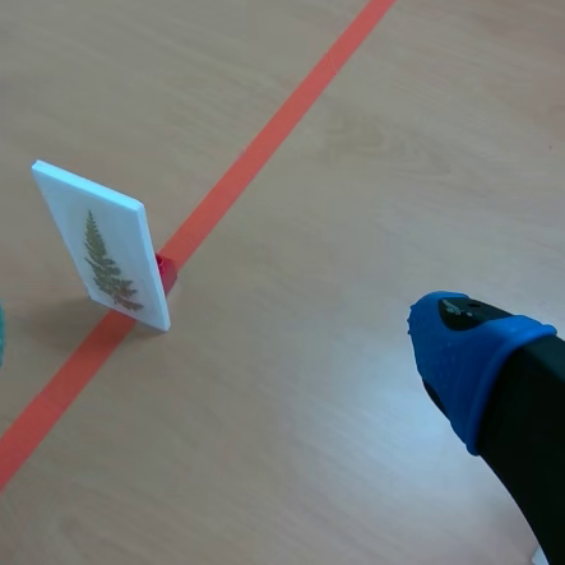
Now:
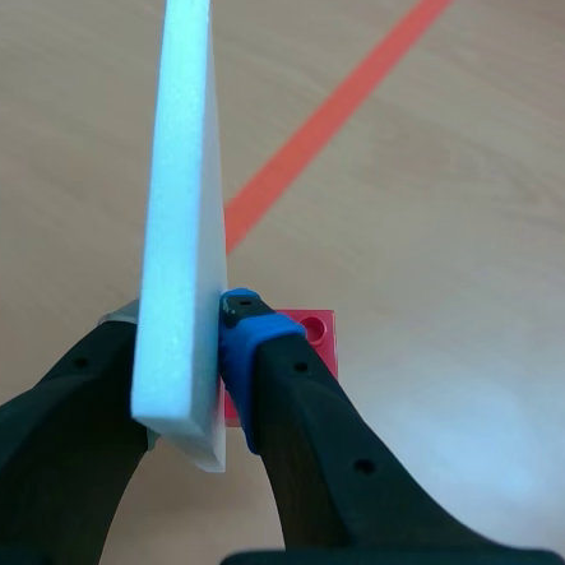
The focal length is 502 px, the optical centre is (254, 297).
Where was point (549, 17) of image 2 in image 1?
[471, 14]
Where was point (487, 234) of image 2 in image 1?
[409, 199]
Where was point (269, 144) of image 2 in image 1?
[243, 138]
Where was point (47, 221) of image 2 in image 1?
hidden
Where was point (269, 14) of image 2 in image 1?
[240, 26]
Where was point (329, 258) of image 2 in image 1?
[289, 223]
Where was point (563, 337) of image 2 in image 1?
[459, 272]
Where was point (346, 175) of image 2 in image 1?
[302, 159]
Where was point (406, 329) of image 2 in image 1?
[345, 272]
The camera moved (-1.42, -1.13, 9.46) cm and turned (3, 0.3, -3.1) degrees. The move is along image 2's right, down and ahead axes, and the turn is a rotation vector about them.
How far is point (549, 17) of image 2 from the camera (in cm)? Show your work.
Match in image 1: (471, 14)
Lens distortion: too large to triangulate
Depth ≈ 38.5 cm
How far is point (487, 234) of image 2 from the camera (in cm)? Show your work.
Match in image 1: (409, 199)
Lens distortion: small
Corrected for the turn = (409, 199) rotated by (-3, -0.3, 3.1) degrees = (409, 234)
Shift in x = 409 − 487 = -78 px
Pixels from centre = 409 − 254 = 155 px
Depth = (focal length × move right − pixels from centre × move ahead) / shift = (502 × (-1.42) − 155 × 9.46) / (-78) = (-712.84 − 1466.3) / (-78) = -2179.14 / (-78) = 27.9 cm
